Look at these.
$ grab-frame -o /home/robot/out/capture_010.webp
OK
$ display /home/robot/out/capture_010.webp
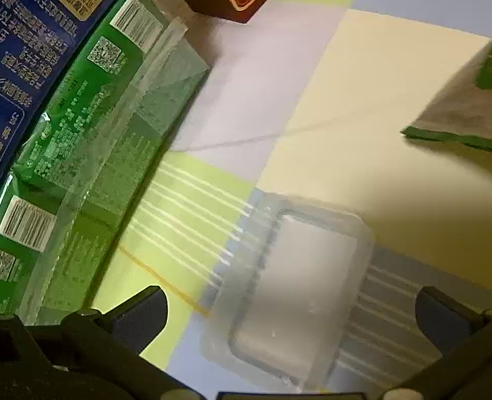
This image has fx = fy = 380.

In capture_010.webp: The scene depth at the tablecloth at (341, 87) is 21.4 cm.
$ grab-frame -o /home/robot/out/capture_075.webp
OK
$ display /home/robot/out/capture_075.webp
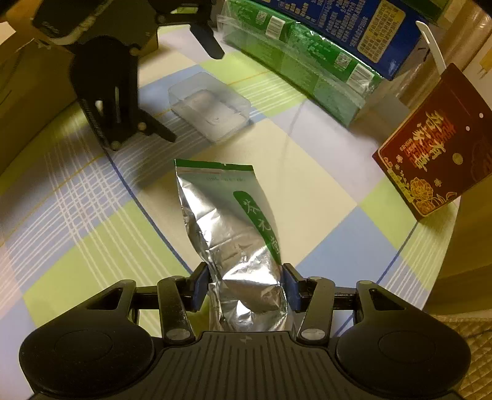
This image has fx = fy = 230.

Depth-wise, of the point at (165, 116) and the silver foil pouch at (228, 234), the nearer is the silver foil pouch at (228, 234).
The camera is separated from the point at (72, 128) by 21.8 cm.
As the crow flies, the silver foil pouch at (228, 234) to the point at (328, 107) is 23.2 cm.
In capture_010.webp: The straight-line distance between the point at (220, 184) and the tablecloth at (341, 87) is 9.2 cm.
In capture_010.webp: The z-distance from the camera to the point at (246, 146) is 23.0 cm.
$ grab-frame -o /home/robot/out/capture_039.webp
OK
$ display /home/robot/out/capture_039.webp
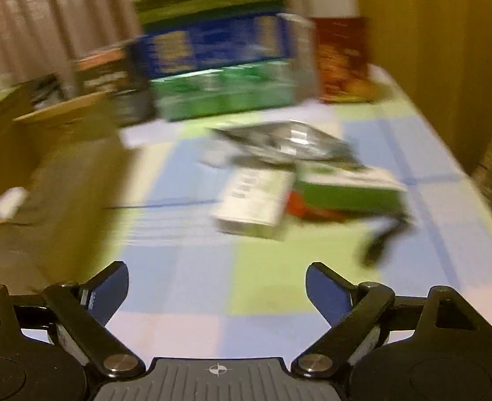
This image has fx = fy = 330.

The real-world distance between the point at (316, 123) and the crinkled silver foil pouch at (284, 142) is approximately 16.0 cm.
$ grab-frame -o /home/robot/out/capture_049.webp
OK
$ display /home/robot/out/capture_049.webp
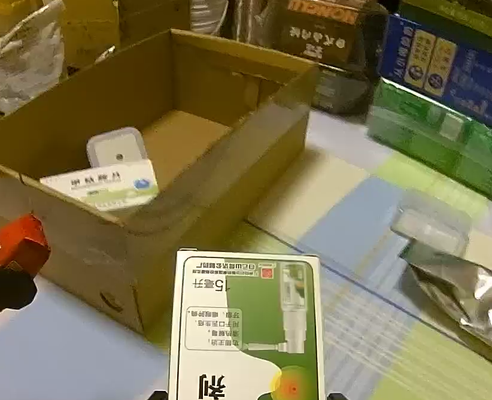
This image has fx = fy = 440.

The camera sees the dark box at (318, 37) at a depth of 59.6 cm.
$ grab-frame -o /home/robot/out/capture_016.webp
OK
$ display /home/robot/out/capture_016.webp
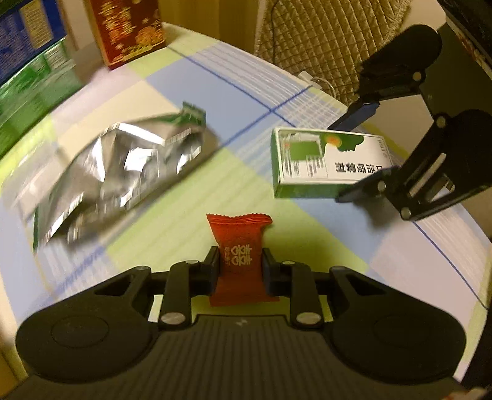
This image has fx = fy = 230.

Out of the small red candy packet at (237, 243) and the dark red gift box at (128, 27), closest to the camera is the small red candy packet.
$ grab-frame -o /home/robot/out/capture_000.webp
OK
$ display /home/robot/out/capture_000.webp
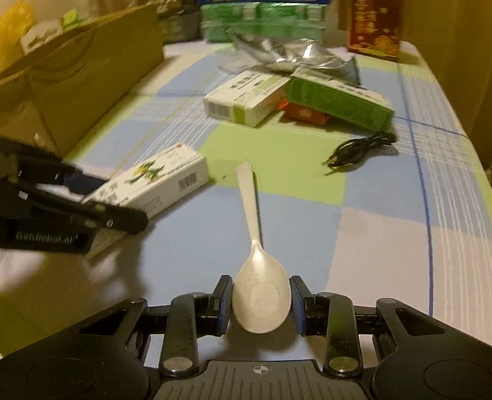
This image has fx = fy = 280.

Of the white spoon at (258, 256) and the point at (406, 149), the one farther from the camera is the point at (406, 149).
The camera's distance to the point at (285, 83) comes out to 32.7 cm.
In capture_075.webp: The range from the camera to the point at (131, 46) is 12.2 cm.
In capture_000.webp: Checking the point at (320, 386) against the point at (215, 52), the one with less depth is the point at (320, 386).
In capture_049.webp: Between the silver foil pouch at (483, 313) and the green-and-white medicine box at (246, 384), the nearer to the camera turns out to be the green-and-white medicine box.
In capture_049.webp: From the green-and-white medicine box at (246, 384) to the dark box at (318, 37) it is 55.5 cm.
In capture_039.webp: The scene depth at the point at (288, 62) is 55.1 cm.
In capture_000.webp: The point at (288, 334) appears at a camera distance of 14.9 cm.
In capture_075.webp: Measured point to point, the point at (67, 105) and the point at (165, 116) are 16.9 cm apart.
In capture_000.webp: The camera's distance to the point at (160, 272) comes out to 18.6 cm.
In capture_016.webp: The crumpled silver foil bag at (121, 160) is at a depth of 16.3 cm.
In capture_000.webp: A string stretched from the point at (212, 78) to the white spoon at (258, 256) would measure 35.7 cm.
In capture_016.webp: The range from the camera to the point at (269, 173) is 20.5 cm.
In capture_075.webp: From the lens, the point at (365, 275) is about 20.0 cm away.
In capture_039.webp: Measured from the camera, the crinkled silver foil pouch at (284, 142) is 41.4 cm away.
